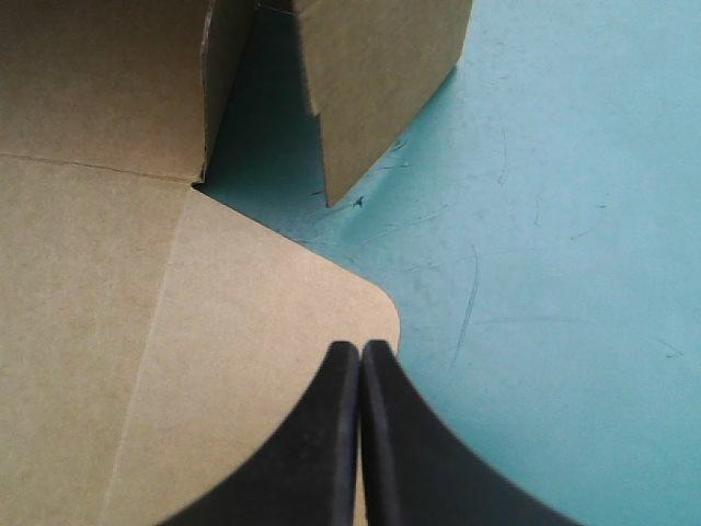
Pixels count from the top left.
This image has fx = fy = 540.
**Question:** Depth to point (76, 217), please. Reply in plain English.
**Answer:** As far as I can tell, point (76, 217) is 23.2 centimetres from the camera.

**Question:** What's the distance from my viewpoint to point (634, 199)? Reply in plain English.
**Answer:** The z-distance from the camera to point (634, 199) is 23.1 centimetres.

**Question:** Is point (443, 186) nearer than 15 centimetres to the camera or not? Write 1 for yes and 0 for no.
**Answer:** 0

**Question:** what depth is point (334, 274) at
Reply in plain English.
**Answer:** From the viewpoint of this photo, point (334, 274) is 22.9 centimetres away.

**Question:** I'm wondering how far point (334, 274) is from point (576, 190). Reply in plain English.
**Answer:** A string stretched from point (576, 190) to point (334, 274) would measure 11.0 centimetres.

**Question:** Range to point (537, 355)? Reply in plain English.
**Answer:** Point (537, 355) appears at a camera distance of 21.7 centimetres.

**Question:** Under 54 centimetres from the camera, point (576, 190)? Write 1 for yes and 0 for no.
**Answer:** 1

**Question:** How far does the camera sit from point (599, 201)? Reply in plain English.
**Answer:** Point (599, 201) is at a depth of 23.2 centimetres.

